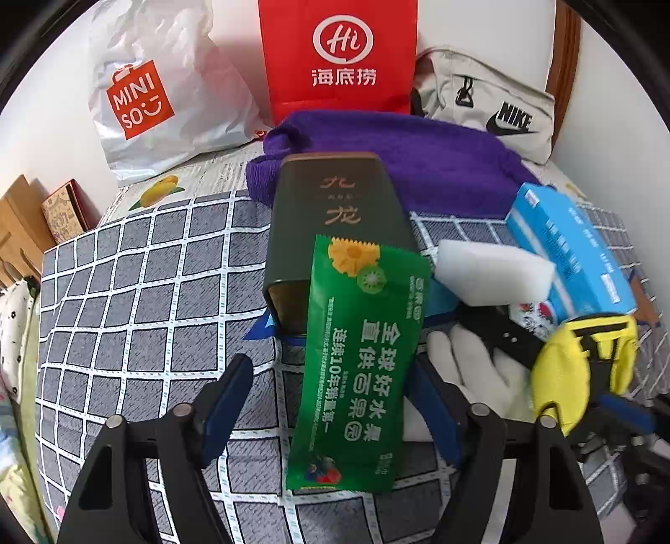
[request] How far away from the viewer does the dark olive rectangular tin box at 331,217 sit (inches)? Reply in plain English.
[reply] The camera is 5.1 inches from the dark olive rectangular tin box at 331,217.
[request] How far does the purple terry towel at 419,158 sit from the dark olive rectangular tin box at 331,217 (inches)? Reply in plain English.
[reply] It comes to 9.3 inches.
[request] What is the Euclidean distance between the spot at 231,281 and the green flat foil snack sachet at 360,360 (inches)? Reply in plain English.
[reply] Looks like 4.7 inches.
